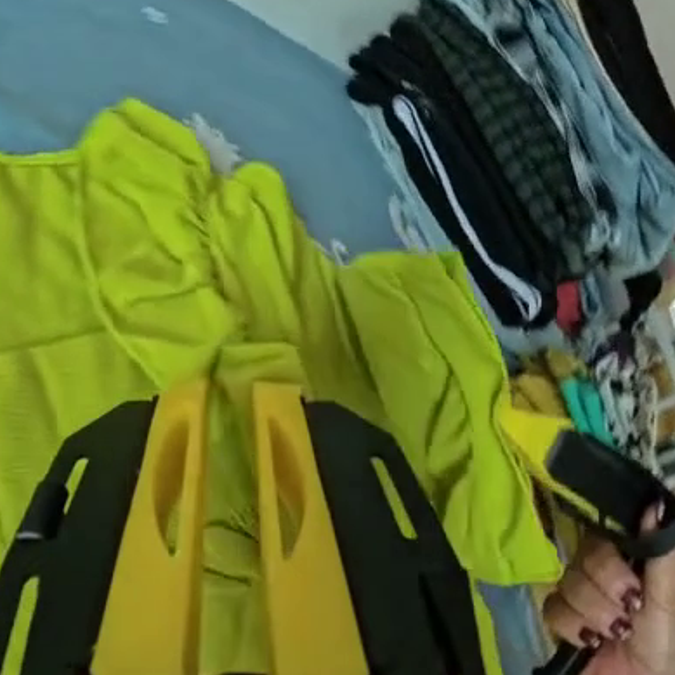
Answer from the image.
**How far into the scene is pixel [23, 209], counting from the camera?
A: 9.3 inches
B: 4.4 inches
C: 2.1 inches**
A

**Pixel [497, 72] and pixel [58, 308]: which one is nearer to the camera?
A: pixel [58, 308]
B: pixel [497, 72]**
A

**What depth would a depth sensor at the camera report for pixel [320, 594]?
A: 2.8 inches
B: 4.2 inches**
A

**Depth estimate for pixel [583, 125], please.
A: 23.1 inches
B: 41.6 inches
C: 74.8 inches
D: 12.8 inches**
A

